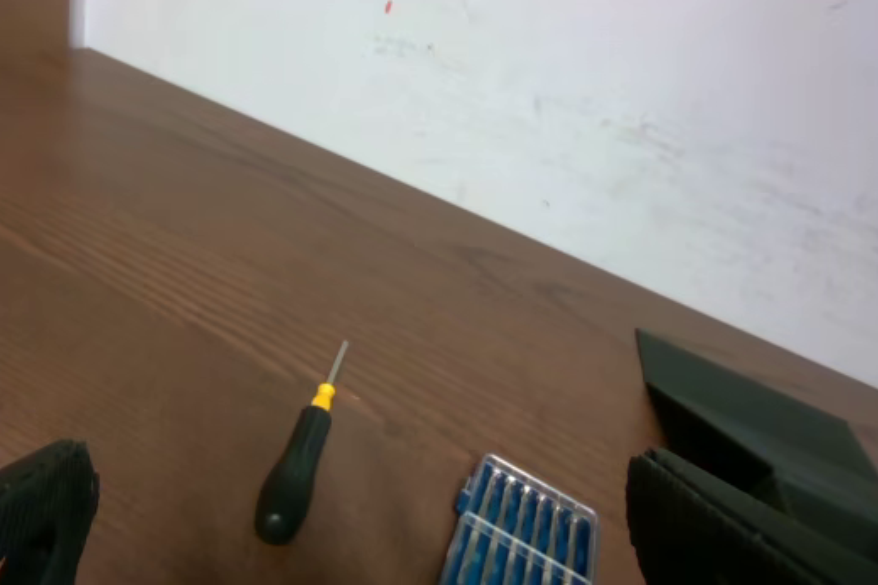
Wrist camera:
right of the claw: the screwdriver?
[A] No
[B] Yes
Answer:
A
Vertically, in the gripper's view, how far is the screwdriver from the jaws' center line?
[A] 126 millimeters down
[B] 126 millimeters up
Answer:
A
Along the gripper's forward direction, how far do the fingertips have left to the screwdriver?
[A] 120 millimeters
[B] 184 millimeters
[C] 283 millimeters
Answer:
A
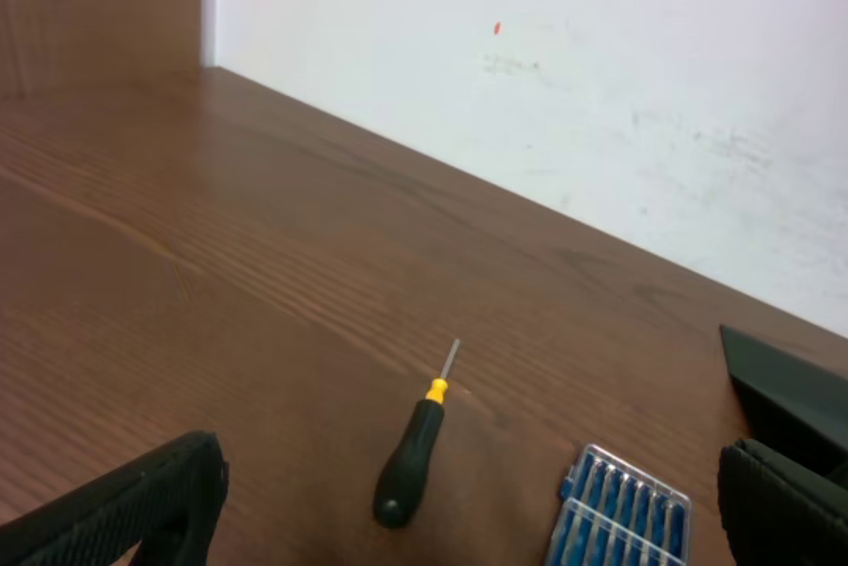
right of the claw: the screwdriver?
[A] Yes
[B] No
Answer:
B
Vertically, in the gripper's view, how far is the screwdriver from the jaws' center line?
[A] 126 millimeters down
[B] 126 millimeters up
Answer:
A
Along the gripper's forward direction, how far do the fingertips have left to the screwdriver?
[A] 11 millimeters
[B] 119 millimeters
[C] 25 millimeters
[D] 54 millimeters
Answer:
B
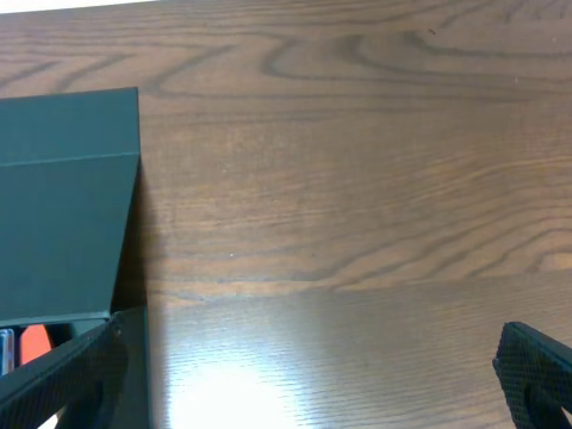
right of the claw: the lid?
[A] No
[B] Yes
Answer:
A
Along the gripper's forward direction, how far do the fingertips have left to the lid?
[A] 537 millimeters
[B] 275 millimeters
[C] 141 millimeters
Answer:
B
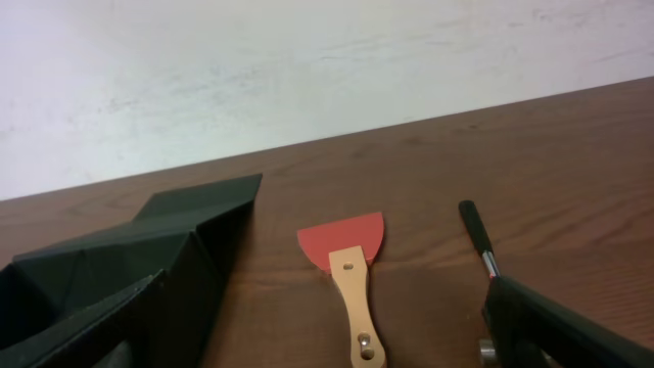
right of the claw: the wooden handle?
[A] No
[B] Yes
Answer:
B
Along the gripper's forward direction, how far do the fingertips have left to the wooden handle?
[A] 186 millimeters
[B] 108 millimeters
Answer:
A
